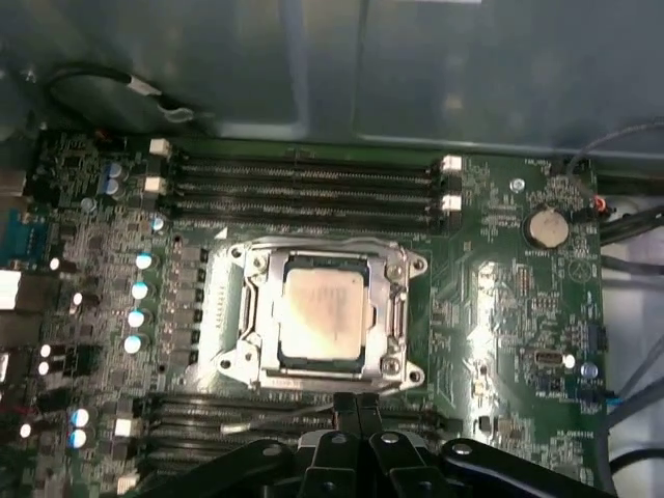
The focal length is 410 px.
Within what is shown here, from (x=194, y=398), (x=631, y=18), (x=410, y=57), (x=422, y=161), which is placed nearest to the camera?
(x=631, y=18)

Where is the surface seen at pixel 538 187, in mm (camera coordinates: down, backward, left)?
(-36, -220, -112)

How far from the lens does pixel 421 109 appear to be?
0.613 feet

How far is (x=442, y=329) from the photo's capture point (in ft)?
0.681

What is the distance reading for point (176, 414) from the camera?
0.198 metres

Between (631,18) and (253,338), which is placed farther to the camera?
(253,338)

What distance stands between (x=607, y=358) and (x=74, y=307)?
0.914 ft

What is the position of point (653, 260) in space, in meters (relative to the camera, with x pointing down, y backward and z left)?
(0.004, -0.230, -0.183)

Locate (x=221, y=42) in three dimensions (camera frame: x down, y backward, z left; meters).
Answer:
(-0.078, -0.152, 0.040)

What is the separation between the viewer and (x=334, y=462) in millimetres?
100

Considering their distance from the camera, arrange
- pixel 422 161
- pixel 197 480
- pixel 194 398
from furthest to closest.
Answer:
1. pixel 422 161
2. pixel 194 398
3. pixel 197 480

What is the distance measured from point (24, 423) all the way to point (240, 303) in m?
0.114

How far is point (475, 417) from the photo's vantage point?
20.1 centimetres

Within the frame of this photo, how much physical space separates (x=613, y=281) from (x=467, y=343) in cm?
9.6

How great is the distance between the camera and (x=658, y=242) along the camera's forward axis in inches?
9.15

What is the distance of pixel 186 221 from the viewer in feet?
0.706

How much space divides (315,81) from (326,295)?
9.7cm

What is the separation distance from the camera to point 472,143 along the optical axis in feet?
0.708

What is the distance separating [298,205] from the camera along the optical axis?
0.708 feet

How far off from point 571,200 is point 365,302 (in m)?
0.124

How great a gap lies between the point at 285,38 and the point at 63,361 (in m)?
0.181

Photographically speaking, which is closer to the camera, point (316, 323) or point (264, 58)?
point (264, 58)

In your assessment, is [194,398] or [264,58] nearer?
[264,58]
